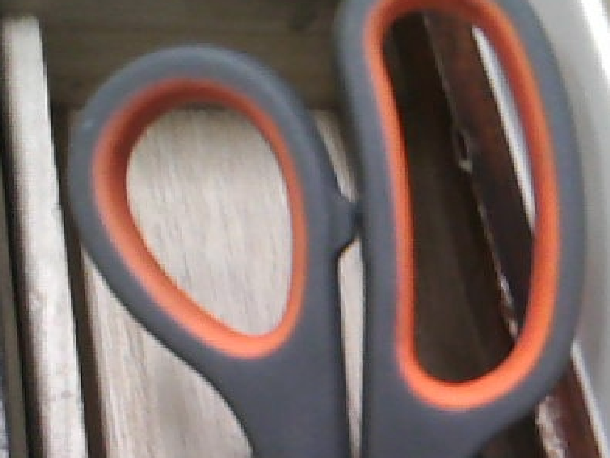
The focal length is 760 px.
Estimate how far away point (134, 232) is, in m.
0.102
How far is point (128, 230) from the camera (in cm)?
10.1
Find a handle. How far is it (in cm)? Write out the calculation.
Pixel: (427, 424)
Edge pixels: (366, 308), (578, 297)
Apparent size = √((578 − 366)² + (308 − 297)²) = 212 px
Actual size ≈ 2.8 cm
Distance from the camera = focal length × actual size ÷ apparent size = 760 × 2.8 ÷ 212 = 10.0 cm
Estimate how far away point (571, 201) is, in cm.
10.0
